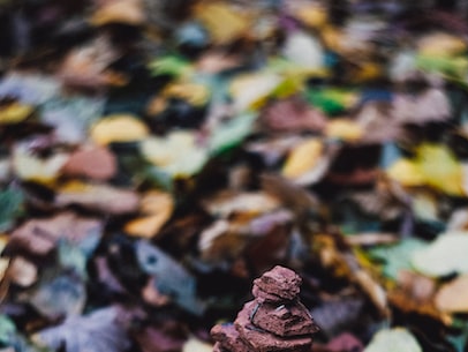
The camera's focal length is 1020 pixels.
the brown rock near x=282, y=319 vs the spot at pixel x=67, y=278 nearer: the brown rock near x=282, y=319
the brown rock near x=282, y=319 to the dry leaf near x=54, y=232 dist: 27 cm
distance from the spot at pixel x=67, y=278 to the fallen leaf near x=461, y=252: 30 cm
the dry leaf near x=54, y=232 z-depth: 78 cm
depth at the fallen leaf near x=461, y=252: 80 cm
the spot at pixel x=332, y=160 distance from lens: 89 cm
